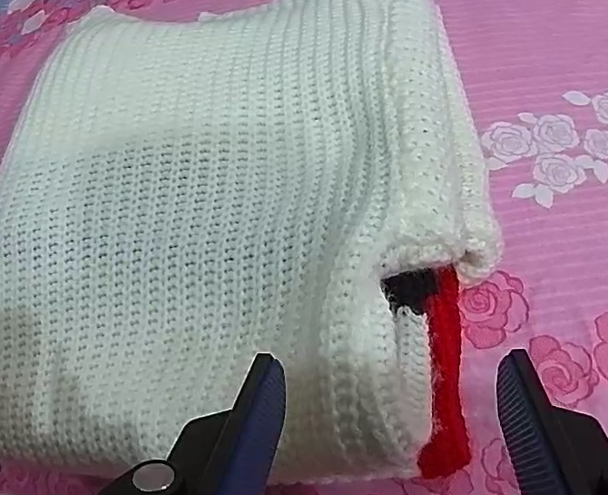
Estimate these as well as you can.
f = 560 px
<question>If I'm looking through this camera, how far away is pixel <514, 305> in inches? Just the number.</question>
<answer>8.8</answer>
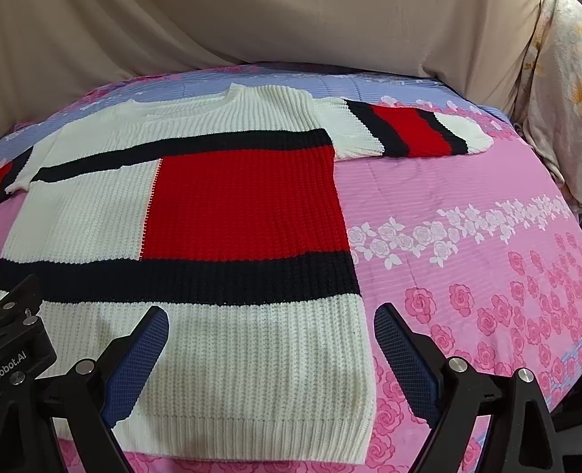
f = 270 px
<question>If I'm looking through this camera, how far away is pixel <385, 419> in inches? Just the number.</question>
<answer>7.1</answer>
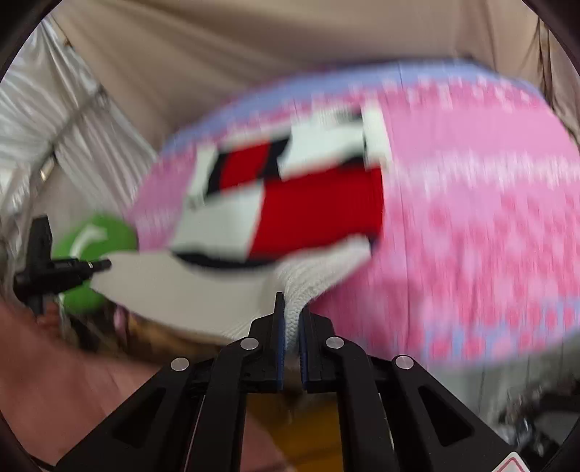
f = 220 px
<question>If I'm looking through this camera, how far away is pixel <387, 175> in inches? Just the number.</question>
<answer>13.8</answer>
